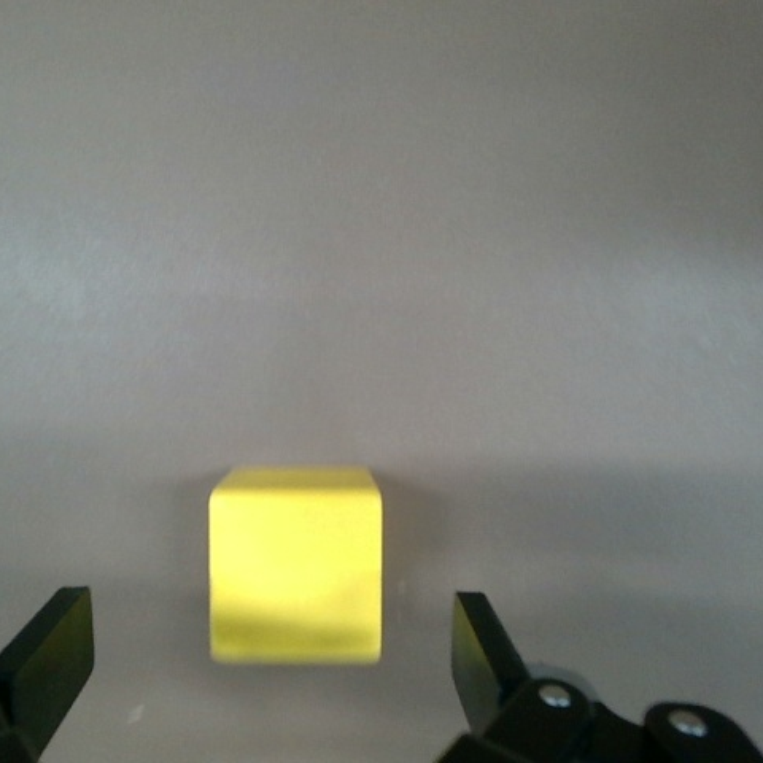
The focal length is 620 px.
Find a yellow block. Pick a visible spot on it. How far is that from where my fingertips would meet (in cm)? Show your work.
Where the fingertips would meet: at (278, 608), depth: about 16.4 cm
Yellow block: at (294, 533), depth: about 17.6 cm
Forward = object depth - fingertip depth = 17.6 - 16.4 = 1.2 cm
Right of the fingertips: about 0.4 cm
Down from the fingertips: about -1.7 cm
Distance = sqrt(forward^2 + right^2 + down^2) = sqrt(1.2^2 + 0.4^2 + (-1.7)^2) = 2.1 cm
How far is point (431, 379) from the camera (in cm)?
22.3
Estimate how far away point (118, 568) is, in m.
0.228
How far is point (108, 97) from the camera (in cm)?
22.6
